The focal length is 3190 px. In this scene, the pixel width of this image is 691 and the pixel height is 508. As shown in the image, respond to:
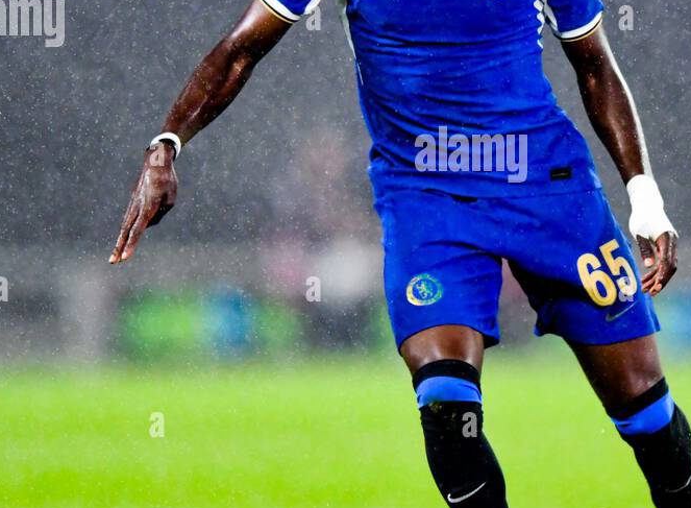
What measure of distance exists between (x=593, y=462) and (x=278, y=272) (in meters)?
10.5

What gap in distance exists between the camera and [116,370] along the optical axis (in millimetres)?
26018

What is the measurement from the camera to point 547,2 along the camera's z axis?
8811mm

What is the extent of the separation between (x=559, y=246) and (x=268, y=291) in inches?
748

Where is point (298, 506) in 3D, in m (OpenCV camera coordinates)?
(-0.21, 1.11, 14.14)

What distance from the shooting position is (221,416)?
21397 mm

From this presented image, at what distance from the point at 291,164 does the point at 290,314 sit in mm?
4434

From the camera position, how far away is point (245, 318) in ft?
89.2

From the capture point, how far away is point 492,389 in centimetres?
2395

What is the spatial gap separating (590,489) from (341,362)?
39.8 feet

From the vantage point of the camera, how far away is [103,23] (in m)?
33.3

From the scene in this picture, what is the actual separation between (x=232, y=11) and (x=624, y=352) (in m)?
20.9

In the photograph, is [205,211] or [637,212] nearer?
[637,212]

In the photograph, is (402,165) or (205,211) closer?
(402,165)

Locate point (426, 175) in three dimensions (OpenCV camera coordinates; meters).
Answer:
(0.21, -0.20, 8.32)

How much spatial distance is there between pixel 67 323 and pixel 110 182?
423 cm

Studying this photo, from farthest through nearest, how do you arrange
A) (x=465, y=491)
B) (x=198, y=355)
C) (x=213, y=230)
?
1. (x=213, y=230)
2. (x=198, y=355)
3. (x=465, y=491)

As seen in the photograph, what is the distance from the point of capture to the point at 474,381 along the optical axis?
25.9 ft

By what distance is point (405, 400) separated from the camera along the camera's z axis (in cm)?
2311

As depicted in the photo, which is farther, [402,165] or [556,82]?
[556,82]

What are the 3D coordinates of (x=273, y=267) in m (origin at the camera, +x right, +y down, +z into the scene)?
(-0.62, 0.12, 27.46)

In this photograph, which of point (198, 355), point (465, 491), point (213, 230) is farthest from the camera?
point (213, 230)

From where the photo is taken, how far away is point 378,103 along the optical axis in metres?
8.50
